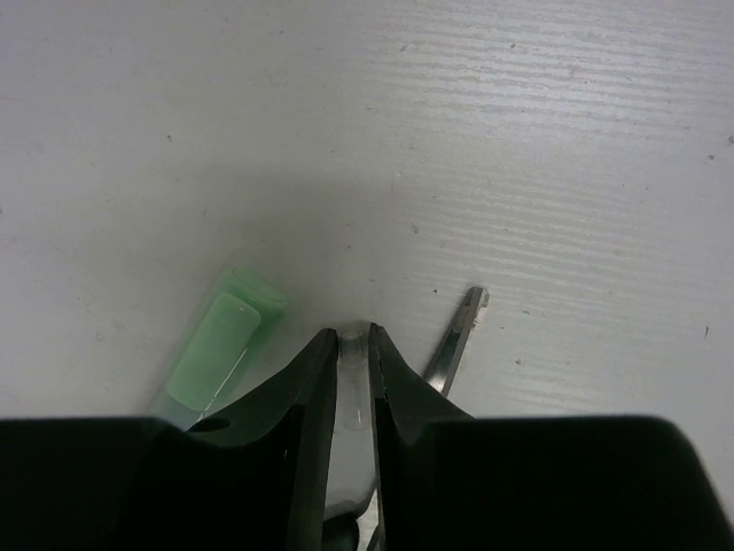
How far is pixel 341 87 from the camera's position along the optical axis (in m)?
0.131

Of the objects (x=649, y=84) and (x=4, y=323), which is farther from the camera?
(x=4, y=323)

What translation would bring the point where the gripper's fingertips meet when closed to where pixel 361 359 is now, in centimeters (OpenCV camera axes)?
(0.3, 0.8, 0.3)

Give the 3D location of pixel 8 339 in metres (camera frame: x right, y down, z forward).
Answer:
(-0.127, 0.021, 0.158)

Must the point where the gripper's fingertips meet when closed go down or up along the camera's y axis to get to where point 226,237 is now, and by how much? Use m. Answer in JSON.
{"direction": "up", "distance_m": 0.032}

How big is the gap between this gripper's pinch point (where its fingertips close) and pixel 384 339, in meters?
0.022

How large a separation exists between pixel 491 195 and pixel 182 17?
103 mm

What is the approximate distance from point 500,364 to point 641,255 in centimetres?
5.5

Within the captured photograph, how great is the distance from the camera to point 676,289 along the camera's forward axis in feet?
0.459

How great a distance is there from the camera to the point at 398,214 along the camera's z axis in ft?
0.456

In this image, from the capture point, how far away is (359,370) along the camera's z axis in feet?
0.502

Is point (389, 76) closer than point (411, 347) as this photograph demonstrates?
Yes

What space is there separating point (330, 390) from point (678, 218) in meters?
0.115

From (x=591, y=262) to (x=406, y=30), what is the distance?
8.8 cm

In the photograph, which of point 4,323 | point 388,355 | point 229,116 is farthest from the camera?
point 4,323

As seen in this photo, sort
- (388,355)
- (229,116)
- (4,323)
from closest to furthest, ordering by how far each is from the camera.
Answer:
1. (388,355)
2. (229,116)
3. (4,323)

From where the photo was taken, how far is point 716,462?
6.07 inches

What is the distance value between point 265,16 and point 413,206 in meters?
0.068

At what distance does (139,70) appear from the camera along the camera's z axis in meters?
0.133

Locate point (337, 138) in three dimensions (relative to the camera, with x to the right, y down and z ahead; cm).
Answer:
(-0.9, -4.2, 13.4)

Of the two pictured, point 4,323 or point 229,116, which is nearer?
point 229,116

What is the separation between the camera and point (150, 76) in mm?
133

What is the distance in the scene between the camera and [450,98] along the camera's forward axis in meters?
0.130

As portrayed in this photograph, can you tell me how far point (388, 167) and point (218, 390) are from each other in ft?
0.287

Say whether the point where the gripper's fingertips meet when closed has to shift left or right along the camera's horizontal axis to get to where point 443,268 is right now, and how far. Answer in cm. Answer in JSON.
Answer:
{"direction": "right", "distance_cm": 2.8}

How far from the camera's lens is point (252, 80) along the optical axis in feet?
0.432

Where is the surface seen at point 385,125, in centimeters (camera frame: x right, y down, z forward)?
(0.5, -4.5, 13.3)
